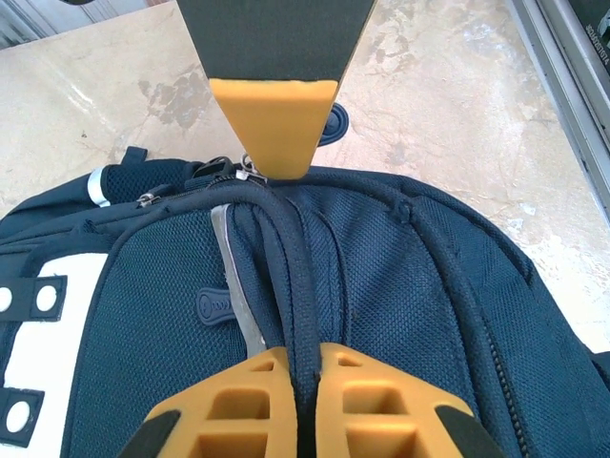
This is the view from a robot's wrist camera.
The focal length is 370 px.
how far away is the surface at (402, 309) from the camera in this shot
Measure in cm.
Somewhere near 10.9 cm.

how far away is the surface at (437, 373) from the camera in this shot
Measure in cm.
Somewhere near 10.1 cm.

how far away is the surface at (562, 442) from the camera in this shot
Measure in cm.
Somewhere near 10.0 cm.

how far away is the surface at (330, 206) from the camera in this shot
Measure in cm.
Somewhere near 13.5 cm.

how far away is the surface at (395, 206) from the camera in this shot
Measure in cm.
Somewhere near 13.0 cm.

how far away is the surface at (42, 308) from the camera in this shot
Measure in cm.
Somewhere near 20.1 cm.

